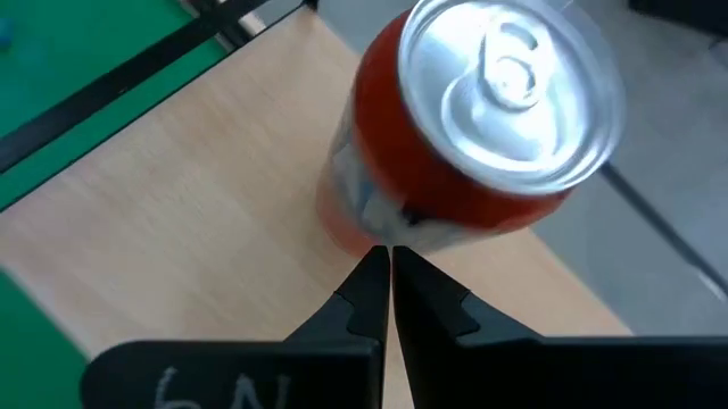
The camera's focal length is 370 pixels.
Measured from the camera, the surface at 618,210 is 146.6 centimetres away.
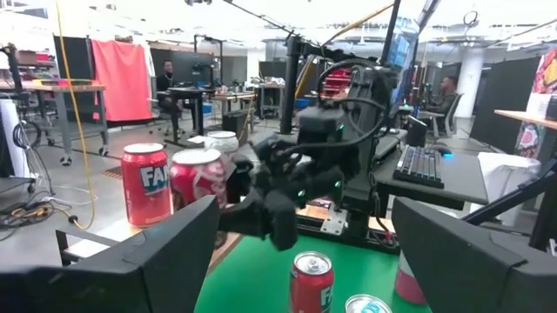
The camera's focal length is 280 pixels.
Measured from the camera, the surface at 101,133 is 422.5 centimetres away.
